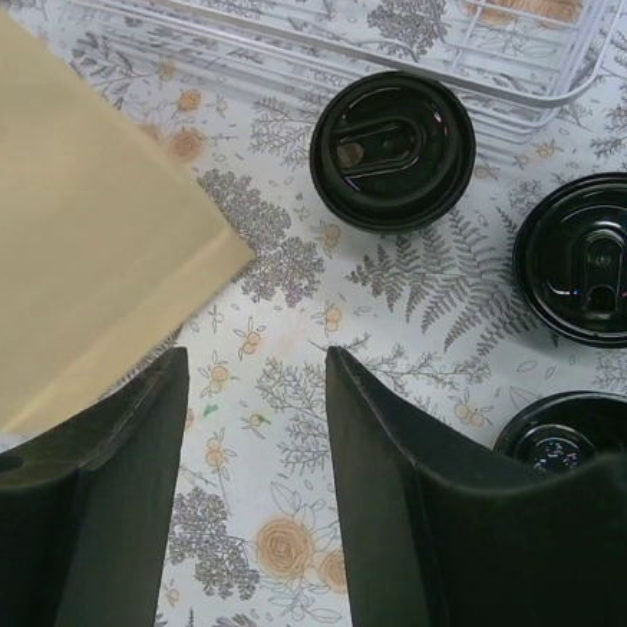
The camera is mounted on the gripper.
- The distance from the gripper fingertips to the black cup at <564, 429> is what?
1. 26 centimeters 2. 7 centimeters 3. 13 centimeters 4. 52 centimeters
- 1.
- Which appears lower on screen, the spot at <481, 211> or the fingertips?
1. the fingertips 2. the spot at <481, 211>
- 1.
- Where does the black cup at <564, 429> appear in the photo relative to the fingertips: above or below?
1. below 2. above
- 1.
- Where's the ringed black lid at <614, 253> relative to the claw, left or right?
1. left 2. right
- 2.
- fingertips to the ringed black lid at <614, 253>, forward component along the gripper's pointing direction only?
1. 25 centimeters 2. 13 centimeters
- 2.
